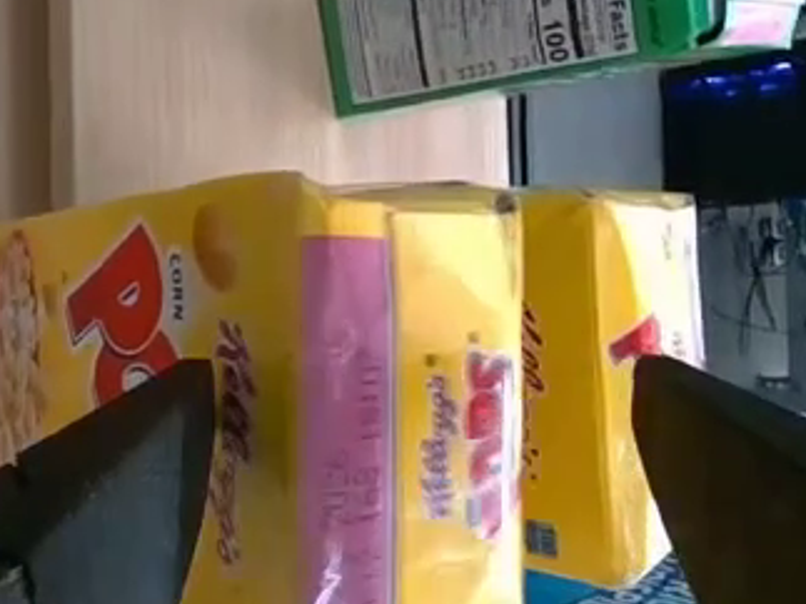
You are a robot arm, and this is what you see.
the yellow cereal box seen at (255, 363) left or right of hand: Left.
